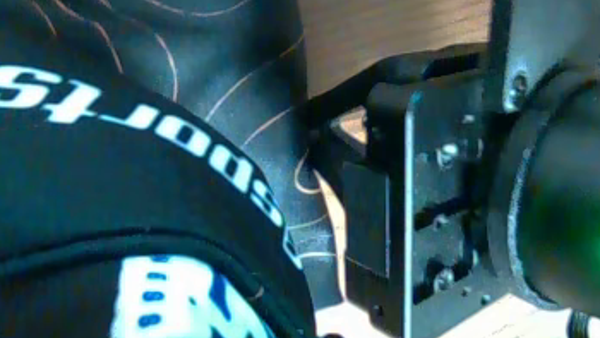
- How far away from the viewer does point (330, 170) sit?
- around 204 mm
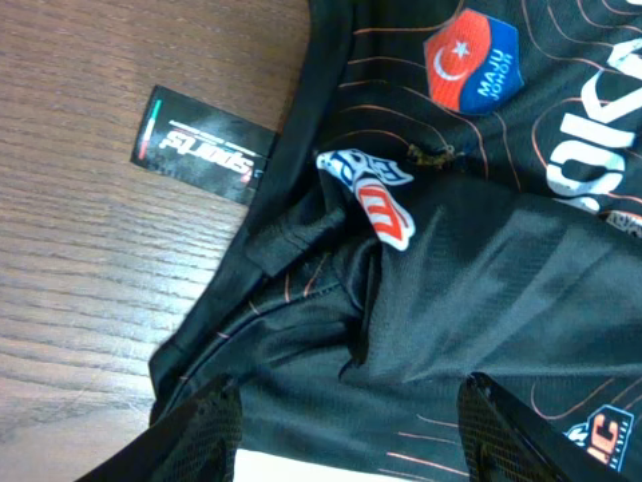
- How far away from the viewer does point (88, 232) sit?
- around 167 mm
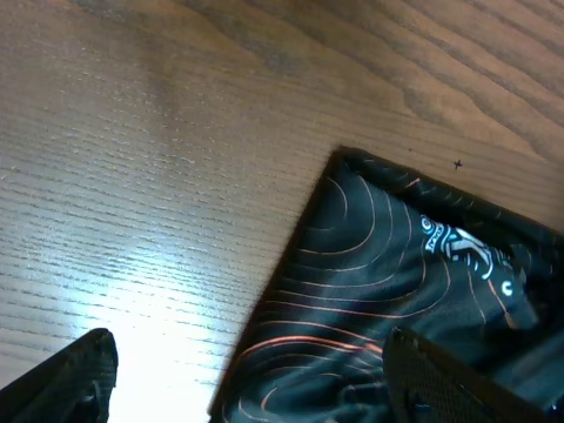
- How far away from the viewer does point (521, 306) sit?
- around 264 mm
